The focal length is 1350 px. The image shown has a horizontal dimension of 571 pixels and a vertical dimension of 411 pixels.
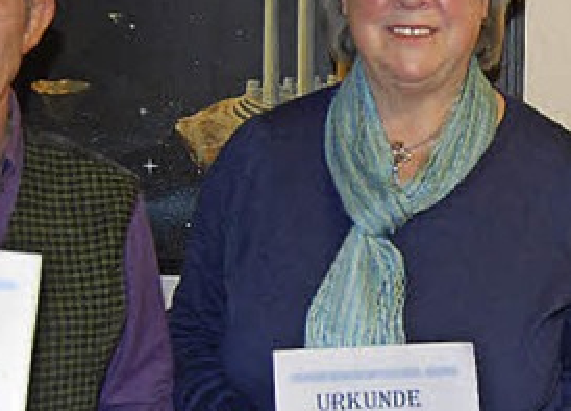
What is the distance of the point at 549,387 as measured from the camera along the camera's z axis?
1.91 meters

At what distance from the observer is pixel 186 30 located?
287cm

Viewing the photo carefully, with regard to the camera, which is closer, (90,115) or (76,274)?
(76,274)

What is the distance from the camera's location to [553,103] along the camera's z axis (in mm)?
2764

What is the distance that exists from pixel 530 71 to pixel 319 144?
0.91 m

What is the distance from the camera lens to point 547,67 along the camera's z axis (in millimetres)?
2763

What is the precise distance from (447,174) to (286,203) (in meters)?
0.24

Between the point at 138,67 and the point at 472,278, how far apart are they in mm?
1236

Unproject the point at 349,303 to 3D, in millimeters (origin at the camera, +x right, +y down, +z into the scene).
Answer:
(88, 135, 1855)

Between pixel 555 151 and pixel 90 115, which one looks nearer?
pixel 555 151

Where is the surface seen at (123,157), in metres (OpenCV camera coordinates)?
(-0.34, -0.10, 2.90)

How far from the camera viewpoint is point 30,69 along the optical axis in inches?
116

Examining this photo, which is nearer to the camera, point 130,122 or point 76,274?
point 76,274

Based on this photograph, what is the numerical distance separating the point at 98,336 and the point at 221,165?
14.9 inches

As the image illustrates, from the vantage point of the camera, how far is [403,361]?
5.85ft

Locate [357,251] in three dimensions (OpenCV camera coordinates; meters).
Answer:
(0.10, 0.06, 1.87)

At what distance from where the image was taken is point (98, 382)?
1.81 meters

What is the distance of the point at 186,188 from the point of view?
2896 mm

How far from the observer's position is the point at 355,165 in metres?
1.93

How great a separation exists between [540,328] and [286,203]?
16.1 inches

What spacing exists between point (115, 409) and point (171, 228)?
3.43ft
